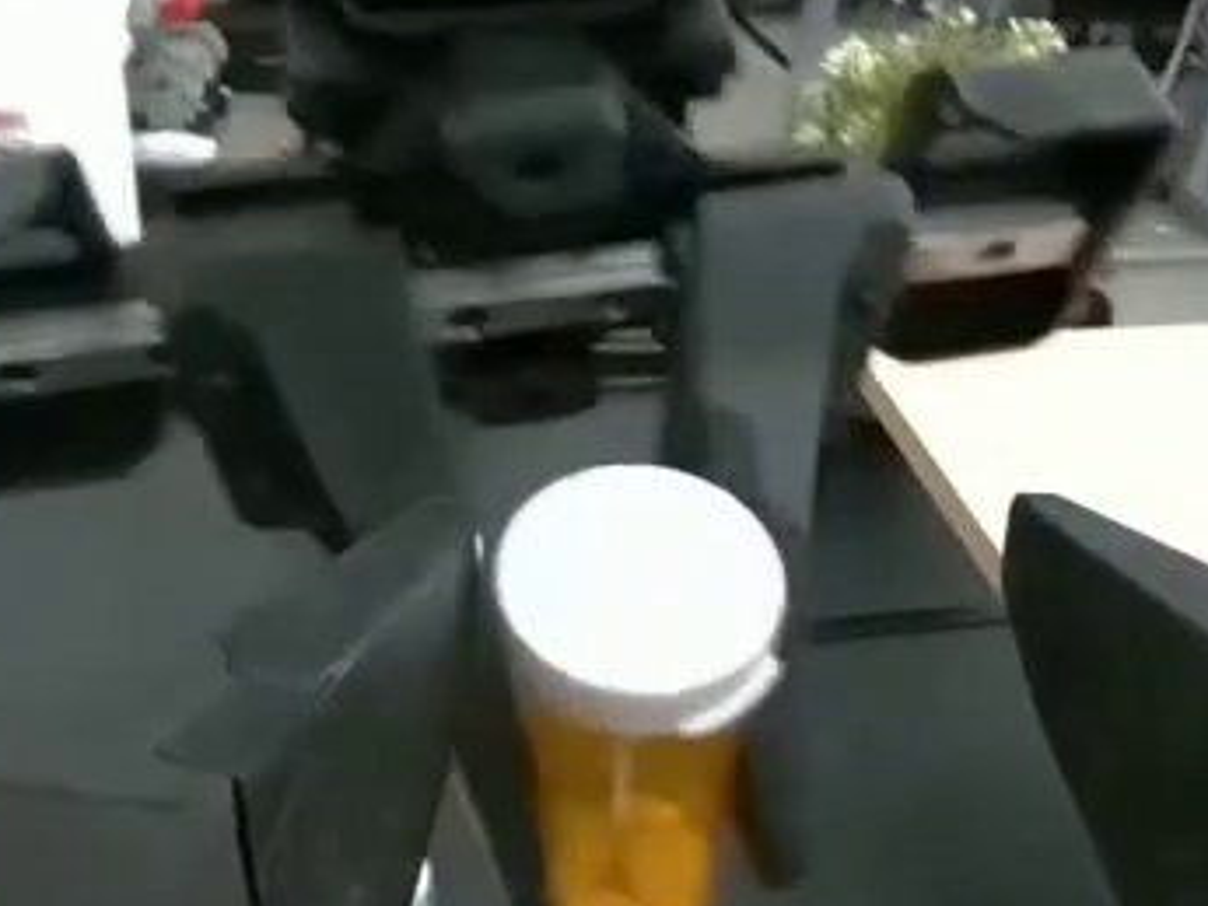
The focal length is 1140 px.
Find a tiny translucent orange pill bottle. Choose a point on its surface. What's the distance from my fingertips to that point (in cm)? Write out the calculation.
Where the fingertips would meet: at (738, 536), depth: about 10.9 cm
Tiny translucent orange pill bottle: at (635, 571), depth: about 10.6 cm
Ahead = object depth - fingertip depth = 10.6 - 10.9 = -0.3 cm
Right of the fingertips: about -1.0 cm
Down from the fingertips: about 0.3 cm
Total distance = sqrt(ahead^2 + right^2 + down^2) = sqrt((-0.3)^2 + (-1.0)^2 + 0.3^2) = 1.1 cm
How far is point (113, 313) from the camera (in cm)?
14.9
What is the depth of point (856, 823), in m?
0.40
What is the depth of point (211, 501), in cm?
52.3
